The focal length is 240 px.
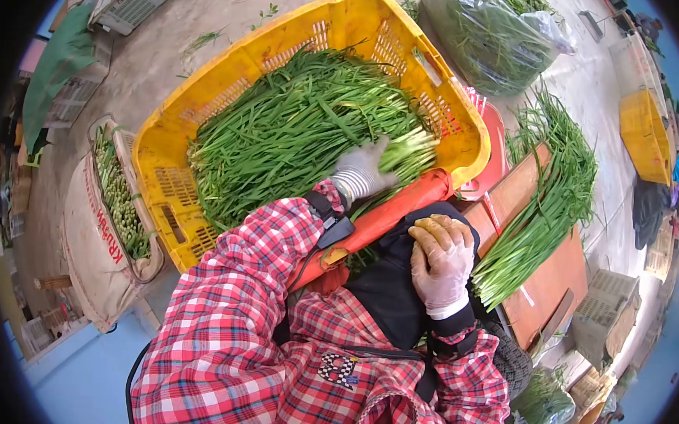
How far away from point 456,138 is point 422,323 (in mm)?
390

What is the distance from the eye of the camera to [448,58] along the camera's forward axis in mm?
691

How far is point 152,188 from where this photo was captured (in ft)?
1.376

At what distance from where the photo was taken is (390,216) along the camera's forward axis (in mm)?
391

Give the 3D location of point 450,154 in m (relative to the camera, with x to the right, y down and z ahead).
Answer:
(0.259, -0.137, 0.508)

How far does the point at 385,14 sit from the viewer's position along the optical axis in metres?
0.389

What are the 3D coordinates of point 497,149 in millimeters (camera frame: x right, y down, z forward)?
(482, -195, 600)

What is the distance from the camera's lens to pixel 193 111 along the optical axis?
0.476m

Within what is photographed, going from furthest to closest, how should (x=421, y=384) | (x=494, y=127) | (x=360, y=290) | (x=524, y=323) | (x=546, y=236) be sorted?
(x=494, y=127) → (x=524, y=323) → (x=546, y=236) → (x=360, y=290) → (x=421, y=384)

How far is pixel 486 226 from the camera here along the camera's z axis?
45.2 centimetres

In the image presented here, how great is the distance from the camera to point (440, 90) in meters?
0.418

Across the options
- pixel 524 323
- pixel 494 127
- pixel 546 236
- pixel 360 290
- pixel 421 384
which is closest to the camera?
pixel 421 384

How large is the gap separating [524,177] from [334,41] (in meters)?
0.589

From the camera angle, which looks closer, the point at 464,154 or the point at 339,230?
the point at 339,230

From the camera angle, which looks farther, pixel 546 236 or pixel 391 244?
pixel 546 236

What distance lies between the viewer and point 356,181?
39.9 centimetres

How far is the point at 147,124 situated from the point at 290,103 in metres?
0.352

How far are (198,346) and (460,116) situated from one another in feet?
1.750

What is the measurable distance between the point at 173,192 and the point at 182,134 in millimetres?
153

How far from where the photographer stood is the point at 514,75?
566 millimetres

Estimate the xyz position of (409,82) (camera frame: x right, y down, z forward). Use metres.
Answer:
(0.167, -0.318, 0.506)

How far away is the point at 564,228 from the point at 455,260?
1.605 feet

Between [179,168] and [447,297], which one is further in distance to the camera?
[179,168]
